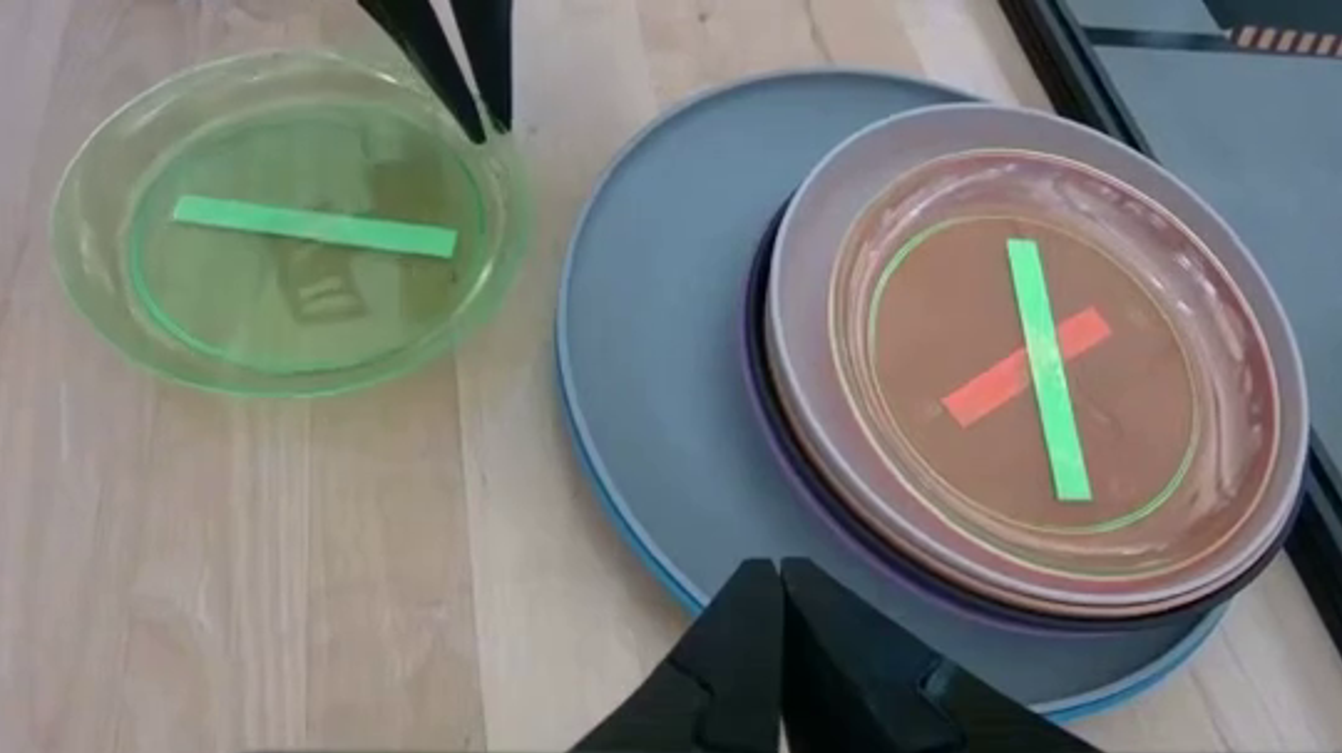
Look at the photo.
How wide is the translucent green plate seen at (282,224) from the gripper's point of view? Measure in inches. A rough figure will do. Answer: 6 in
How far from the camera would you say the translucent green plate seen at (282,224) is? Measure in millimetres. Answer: 290 mm
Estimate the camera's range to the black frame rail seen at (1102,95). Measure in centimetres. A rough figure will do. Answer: 39 cm
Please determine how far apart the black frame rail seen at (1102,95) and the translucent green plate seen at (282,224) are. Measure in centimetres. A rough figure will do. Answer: 38 cm
